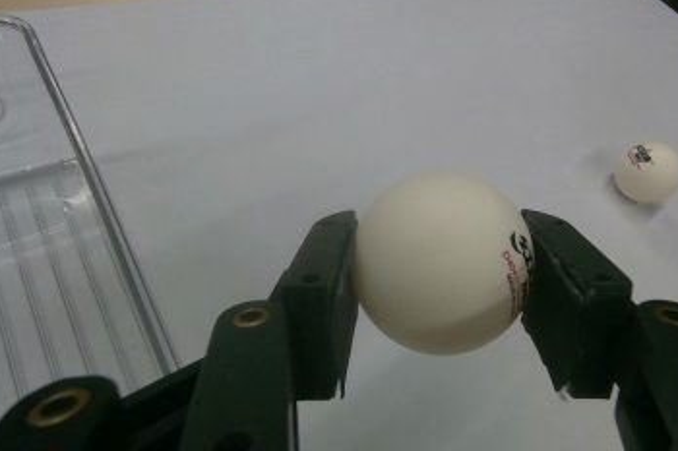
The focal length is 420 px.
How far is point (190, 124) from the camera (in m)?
0.230
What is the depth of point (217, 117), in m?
0.238
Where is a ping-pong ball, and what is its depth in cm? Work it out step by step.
Location: (649, 169)
Edges: (648, 144), (648, 202)
Apparent size = 202 − 144 = 58 px
True size ≈ 3.7 cm
Depth = focal length × true size / apparent size = 420 × 3.7 / 58 = 26.8 cm
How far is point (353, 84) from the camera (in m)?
0.281
